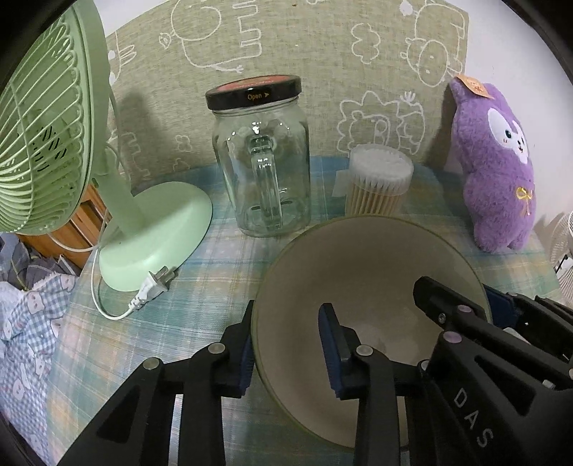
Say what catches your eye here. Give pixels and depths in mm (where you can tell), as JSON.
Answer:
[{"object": "bowl", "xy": [358, 258], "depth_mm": 134}, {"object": "glass jar", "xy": [263, 161]}]

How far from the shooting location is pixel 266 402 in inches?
4.94

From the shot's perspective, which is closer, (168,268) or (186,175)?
(168,268)

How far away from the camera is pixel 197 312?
0.173m

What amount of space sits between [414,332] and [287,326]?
93 mm

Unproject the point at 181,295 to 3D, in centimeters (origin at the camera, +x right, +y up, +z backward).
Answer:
(-10.0, -4.2, -18.3)

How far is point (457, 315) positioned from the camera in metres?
0.066

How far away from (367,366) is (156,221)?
247 mm

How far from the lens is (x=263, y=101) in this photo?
0.380ft

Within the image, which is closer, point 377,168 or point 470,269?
point 470,269

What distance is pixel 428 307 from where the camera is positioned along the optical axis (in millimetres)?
98

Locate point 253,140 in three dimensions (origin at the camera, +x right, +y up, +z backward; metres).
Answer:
(-0.023, 0.073, -0.132)

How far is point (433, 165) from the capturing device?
10.60 inches

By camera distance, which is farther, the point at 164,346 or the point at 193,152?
the point at 193,152

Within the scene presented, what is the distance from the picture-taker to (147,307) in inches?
6.95

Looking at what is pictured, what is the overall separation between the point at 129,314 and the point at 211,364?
17.2cm

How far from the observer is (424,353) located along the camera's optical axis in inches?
4.71

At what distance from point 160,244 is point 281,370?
7.15 inches
